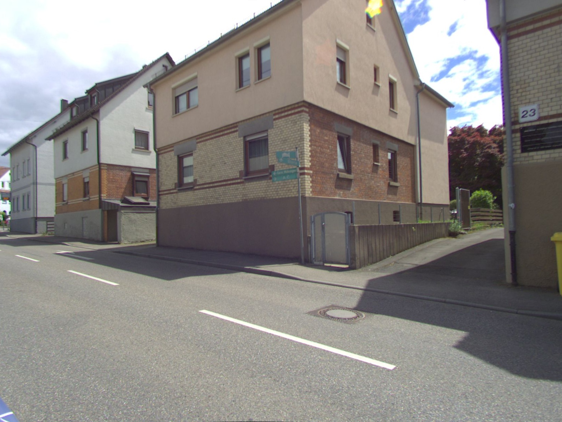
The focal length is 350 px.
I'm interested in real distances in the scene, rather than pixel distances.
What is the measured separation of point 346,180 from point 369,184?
1.72 m

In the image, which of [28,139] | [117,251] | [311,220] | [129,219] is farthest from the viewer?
[28,139]

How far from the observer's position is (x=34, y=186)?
29393mm

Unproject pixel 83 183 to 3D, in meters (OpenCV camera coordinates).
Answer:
(-12.93, -1.77, 22.03)

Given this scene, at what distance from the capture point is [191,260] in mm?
10904

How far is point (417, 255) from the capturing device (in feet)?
35.5

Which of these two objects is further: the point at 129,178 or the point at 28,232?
the point at 28,232

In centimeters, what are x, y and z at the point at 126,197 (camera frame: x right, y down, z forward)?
(-920, -76, 2023)

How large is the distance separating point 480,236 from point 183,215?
11804 mm

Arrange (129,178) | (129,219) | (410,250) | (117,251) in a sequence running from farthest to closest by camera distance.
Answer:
1. (129,178)
2. (129,219)
3. (117,251)
4. (410,250)

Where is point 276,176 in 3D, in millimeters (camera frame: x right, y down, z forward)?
(-132, -1003, 10413)

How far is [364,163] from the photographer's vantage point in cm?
1348

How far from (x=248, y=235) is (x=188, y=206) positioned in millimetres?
3713

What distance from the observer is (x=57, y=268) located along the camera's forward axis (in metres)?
9.41

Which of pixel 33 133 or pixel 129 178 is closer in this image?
pixel 129 178

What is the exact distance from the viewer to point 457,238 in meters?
14.1

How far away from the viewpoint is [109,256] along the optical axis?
1283cm

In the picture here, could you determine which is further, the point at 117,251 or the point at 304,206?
the point at 117,251

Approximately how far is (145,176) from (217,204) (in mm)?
11278

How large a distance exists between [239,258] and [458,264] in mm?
6101

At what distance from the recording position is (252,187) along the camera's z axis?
39.2 feet

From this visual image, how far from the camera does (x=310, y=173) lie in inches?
425

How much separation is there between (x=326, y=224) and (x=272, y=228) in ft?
6.45
